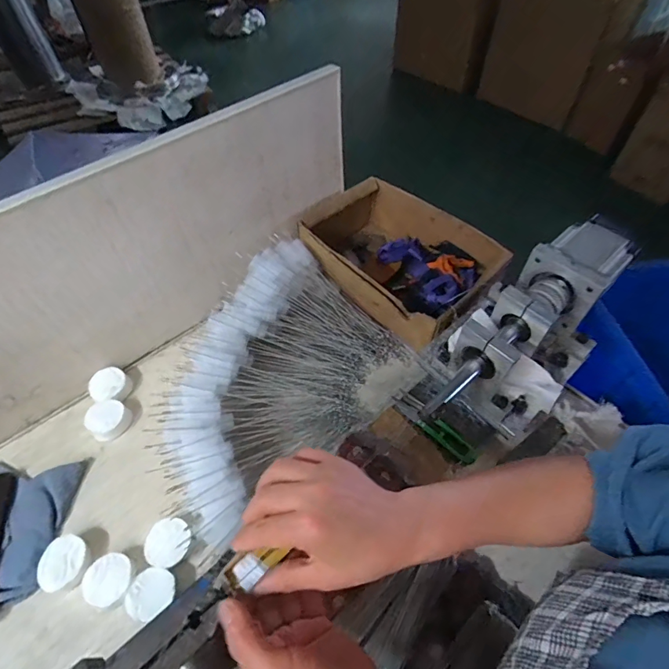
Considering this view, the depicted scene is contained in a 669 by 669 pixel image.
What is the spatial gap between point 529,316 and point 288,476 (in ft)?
0.999

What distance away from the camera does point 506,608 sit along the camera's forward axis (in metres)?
0.414

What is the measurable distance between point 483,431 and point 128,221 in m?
0.491

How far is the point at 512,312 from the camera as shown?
45.7cm

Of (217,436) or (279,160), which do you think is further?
(279,160)

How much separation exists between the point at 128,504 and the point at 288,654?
1.026ft

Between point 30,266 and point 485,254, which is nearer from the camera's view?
point 30,266

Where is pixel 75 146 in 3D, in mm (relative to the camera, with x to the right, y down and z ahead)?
(-830, -601, 1321)

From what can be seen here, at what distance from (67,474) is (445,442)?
1.475ft

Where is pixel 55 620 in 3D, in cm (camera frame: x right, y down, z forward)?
(-28.4, 29.2, 42.0)

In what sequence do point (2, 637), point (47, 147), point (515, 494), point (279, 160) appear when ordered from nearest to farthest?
point (515, 494) < point (2, 637) < point (279, 160) < point (47, 147)

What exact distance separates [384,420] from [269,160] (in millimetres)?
382

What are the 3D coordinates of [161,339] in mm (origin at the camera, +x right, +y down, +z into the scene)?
(-257, 7, 611)

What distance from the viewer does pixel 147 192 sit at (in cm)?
46.7

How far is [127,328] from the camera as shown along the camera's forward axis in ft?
1.833

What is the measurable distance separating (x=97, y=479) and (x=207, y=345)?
0.208 m

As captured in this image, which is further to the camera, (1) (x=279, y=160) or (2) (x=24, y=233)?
(1) (x=279, y=160)

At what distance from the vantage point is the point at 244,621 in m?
0.271

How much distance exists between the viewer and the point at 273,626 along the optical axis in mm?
305

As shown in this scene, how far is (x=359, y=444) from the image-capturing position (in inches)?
18.26

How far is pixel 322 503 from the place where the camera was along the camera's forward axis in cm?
28.5

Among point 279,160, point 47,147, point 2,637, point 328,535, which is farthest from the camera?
point 47,147

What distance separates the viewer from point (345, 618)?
0.390 m
